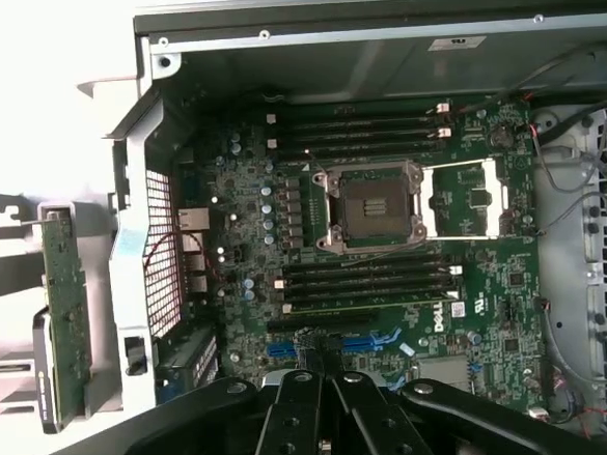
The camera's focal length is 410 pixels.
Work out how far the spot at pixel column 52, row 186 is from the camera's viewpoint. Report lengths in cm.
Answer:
Approx. 36.0 centimetres
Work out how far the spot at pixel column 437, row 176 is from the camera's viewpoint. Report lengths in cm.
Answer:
Approx. 35.6 centimetres
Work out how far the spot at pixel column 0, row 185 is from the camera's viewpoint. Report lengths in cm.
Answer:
Approx. 36.1 centimetres
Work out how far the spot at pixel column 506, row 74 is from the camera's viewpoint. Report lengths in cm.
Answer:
Approx. 31.1 centimetres
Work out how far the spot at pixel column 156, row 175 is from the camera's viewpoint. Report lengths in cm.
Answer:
Approx. 28.1 centimetres
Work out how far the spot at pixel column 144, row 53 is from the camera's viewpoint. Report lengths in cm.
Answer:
Approx. 19.9 centimetres
